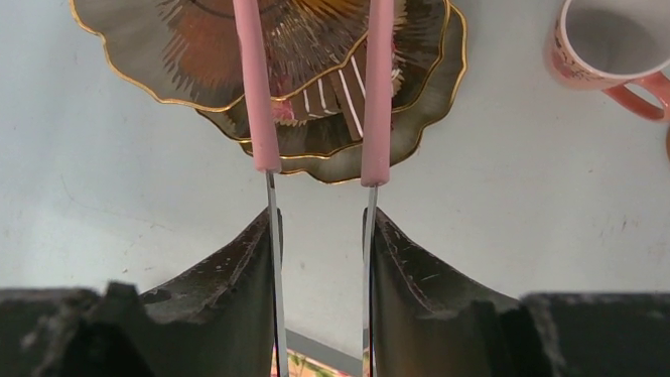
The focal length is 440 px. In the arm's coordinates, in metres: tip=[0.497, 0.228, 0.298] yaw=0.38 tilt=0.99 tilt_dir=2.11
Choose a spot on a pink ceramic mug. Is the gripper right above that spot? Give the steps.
Pink ceramic mug: at (623, 29)
Where the gripper would land: (393, 203)
Error right in the image ≈ 0.193 m
Error up in the image ≈ 0.140 m
Image right, in the arm's axes = (cos(yaw), sin(yaw)) = (cos(0.38), sin(0.38)) = (0.929, 0.371)
Image up, in the arm's axes = (-sin(yaw), cos(yaw)) = (-0.371, 0.929)
Move = error right * image right + error up * image up = 0.193 * (0.929, 0.371) + 0.140 * (-0.371, 0.929) = (0.127, 0.202) m
Goal = tip + move = (0.497, 0.228) + (0.127, 0.202) = (0.624, 0.430) m
Distance to move = sqrt(0.127^2 + 0.202^2) = 0.239 m
Lined up (within 0.02 m)? 0.239 >= 0.02, so no
